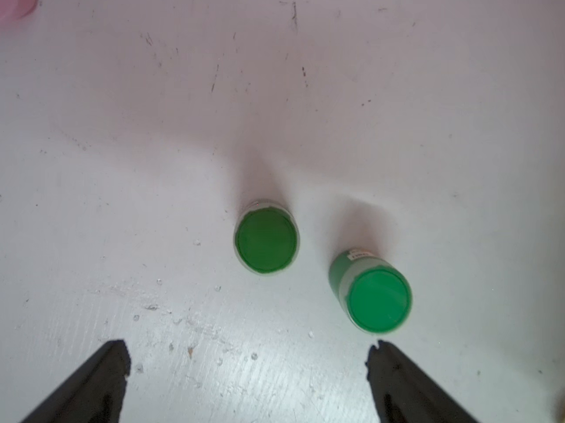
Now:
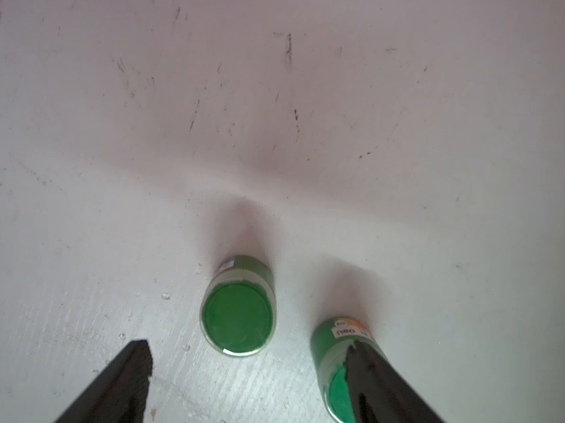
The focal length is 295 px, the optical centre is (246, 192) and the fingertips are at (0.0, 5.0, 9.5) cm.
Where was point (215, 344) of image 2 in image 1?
[248, 265]
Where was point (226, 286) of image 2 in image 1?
[255, 213]
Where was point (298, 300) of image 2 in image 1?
[315, 237]
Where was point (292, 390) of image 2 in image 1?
[315, 320]
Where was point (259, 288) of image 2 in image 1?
[285, 215]
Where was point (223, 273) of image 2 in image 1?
[250, 207]
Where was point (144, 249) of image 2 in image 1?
[176, 201]
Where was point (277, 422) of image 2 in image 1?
[304, 351]
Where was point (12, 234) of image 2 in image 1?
[57, 197]
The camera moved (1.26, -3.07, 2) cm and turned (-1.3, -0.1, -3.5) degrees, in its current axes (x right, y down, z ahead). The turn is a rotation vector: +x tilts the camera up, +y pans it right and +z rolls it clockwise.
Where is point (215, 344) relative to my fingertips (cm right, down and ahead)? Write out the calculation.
Same point in image 1: (248, 265)
Lens distortion: small
With the camera's turn undone = (248, 265) rotated by (1.3, 0.1, 3.5) degrees = (244, 258)
Shift in y = 258 - 344 = -86 px
Pixels from centre = 258 - 192 = 66 px
Depth = (focal length · move down - pixels from centre · move ahead) / shift = (295 · (-3.07) - 66 · 2) / (-86) = (-905.65 - 132) / (-86) = -1037.65 / (-86) = 12.1 cm
Right of the camera ≈ -1.2 cm
Down from the camera ≈ 5.8 cm
Offset = (right, down, depth) - fingertips = (-1.2, 5.8, 12.1) - (0.0, 5.0, 9.5) = (-1.2, 0.8, 2.6) cm
Is that point where the fingertips would close? no
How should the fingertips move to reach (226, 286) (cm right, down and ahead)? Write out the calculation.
Same point in image 1: (255, 213)
Lens distortion: small
With the camera's turn undone = (255, 213) rotated by (1.3, 0.1, 3.5) degrees = (254, 207)
Shift in y = 207 - 286 = -79 px
Pixels from centre = 207 - 192 = 15 px
Depth = (focal length · move down - pixels from centre · move ahead) / shift = (295 · (-3.07) - 15 · 2) / (-79) = (-905.65 - 30) / (-79) = -935.65 / (-79) = 11.8 cm
Right of the camera ≈ -0.8 cm
Down from the camera ≈ 3.5 cm
Offset = (right, down, depth) - fingertips = (-0.8, 3.5, 11.8) - (0.0, 5.0, 9.5) = (-0.8, -1.5, 2.3) cm
Is that point where the fingertips would close? no
